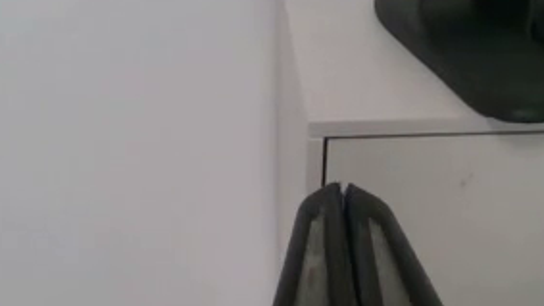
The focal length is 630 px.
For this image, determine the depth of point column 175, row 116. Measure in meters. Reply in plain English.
Point column 175, row 116 sits 0.609 m from the camera.
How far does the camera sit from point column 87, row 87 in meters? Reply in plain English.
The depth of point column 87, row 87 is 0.589 m.
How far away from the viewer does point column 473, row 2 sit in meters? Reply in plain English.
Seen from the camera, point column 473, row 2 lies at a depth of 0.410 m.
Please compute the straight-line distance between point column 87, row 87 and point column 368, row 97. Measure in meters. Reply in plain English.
As the crow flies, point column 87, row 87 to point column 368, row 97 is 0.340 m.
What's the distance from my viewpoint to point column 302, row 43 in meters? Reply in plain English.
The z-distance from the camera to point column 302, row 43 is 0.394 m.
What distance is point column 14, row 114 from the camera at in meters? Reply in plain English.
The depth of point column 14, row 114 is 0.596 m.
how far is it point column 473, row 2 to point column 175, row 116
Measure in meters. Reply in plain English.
distance from point column 473, row 2 to point column 175, row 116 is roughly 0.304 m
